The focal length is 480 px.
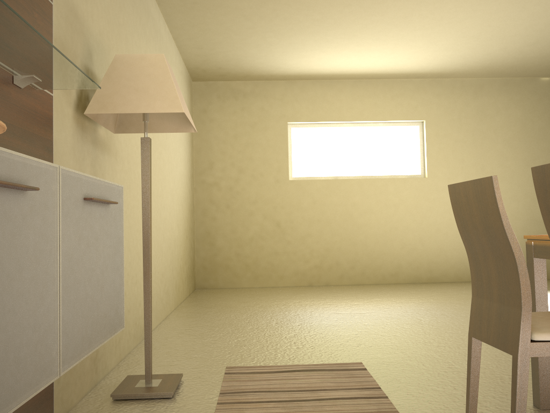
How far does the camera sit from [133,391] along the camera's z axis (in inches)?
96.1

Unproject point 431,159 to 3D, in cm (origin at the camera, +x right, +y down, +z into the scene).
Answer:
(229, -69, 698)

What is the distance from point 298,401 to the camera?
2.33 m

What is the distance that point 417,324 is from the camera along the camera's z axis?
4.09 metres

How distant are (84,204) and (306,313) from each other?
3.54m

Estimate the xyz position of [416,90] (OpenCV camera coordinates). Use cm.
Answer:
(208, -171, 702)

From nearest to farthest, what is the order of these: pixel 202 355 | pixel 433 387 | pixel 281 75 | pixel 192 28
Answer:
pixel 433 387, pixel 202 355, pixel 192 28, pixel 281 75

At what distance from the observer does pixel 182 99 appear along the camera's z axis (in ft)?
8.75

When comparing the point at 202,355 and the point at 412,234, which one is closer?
the point at 202,355

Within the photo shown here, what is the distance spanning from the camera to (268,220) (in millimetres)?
6860

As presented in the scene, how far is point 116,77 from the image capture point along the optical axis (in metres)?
2.45

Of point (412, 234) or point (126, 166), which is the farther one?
point (412, 234)

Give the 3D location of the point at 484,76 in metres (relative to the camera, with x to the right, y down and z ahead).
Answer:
(3.07, -1.90, 6.99)

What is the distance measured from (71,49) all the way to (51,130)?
0.59m

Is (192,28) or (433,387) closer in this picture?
(433,387)

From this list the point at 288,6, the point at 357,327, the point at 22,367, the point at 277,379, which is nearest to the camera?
the point at 22,367

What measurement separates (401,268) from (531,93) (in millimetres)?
3240

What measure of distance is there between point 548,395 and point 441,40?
4.47 meters

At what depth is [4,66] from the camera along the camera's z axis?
163 cm

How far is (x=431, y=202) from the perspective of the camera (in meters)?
6.95

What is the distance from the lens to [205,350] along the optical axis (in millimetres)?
3364

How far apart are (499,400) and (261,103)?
17.7 ft

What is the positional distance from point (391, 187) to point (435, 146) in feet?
2.98
